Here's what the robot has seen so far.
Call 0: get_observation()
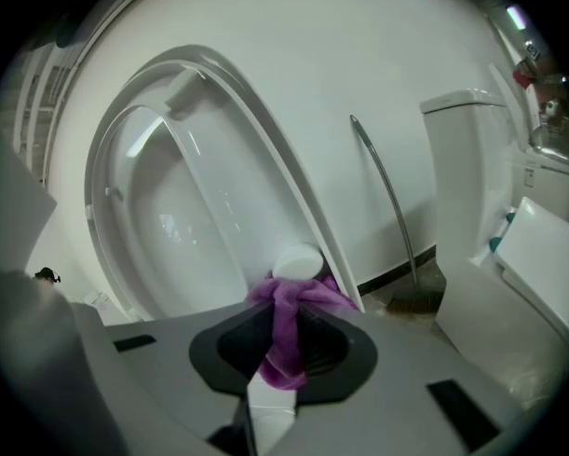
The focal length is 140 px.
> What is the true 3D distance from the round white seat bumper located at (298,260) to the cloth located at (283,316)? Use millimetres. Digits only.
46
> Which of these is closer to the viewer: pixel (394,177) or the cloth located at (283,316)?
cloth located at (283,316)
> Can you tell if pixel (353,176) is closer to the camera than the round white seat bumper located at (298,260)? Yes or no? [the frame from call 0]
No
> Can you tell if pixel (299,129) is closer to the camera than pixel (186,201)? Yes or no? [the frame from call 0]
No
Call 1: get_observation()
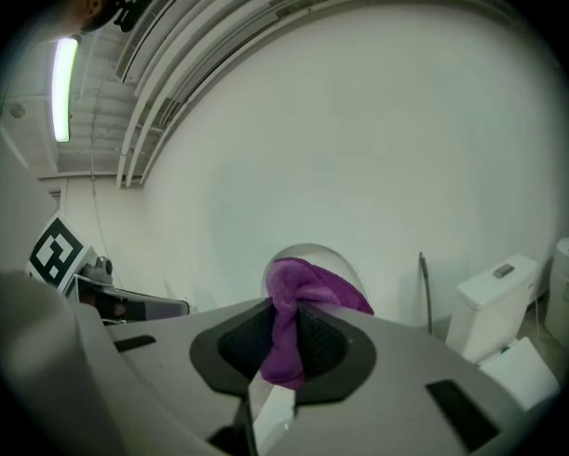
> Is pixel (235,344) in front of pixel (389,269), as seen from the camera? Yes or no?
Yes
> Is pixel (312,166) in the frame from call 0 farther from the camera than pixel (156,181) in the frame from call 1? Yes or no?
No
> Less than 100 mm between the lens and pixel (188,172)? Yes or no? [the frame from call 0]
No
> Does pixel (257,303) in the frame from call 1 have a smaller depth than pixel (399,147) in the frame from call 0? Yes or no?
Yes
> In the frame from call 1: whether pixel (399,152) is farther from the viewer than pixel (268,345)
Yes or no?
Yes
